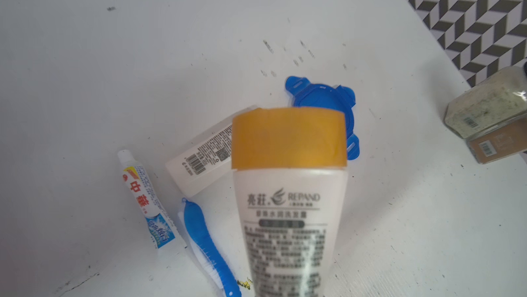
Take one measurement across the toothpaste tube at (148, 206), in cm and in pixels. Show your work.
Physical size: about 9.8 cm
Edge pixels: (119, 151), (168, 242)
Apparent size = sqrt((168 - 119)^2 + (242 - 151)^2) = 103 px
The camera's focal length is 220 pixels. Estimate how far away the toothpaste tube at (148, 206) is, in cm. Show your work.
Depth = focal length * physical size / apparent size = 220 * 9.8 / 103 = 20.9 cm
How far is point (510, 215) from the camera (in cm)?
34.2
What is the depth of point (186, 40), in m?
0.268
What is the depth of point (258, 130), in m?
0.060
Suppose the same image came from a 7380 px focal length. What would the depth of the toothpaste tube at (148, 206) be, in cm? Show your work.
Depth = focal length * physical size / apparent size = 7380 * 9.8 / 103 = 702.2 cm
